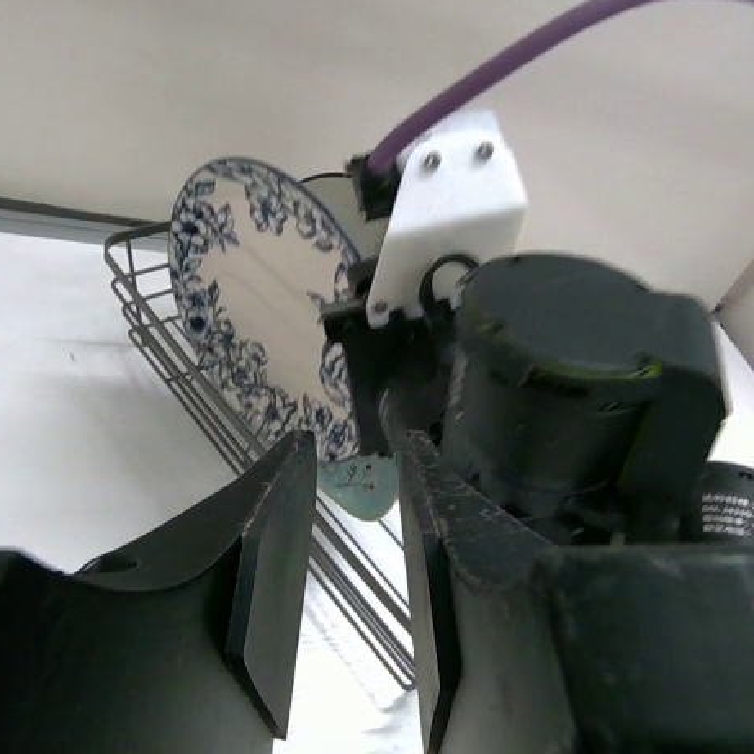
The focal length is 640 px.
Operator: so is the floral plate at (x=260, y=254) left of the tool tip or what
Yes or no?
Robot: Yes
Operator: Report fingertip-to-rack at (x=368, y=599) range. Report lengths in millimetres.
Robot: I'd put it at 356 millimeters.
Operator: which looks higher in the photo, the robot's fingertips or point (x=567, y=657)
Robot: The robot's fingertips are higher in the photo.
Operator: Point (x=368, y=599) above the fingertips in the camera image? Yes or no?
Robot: No.
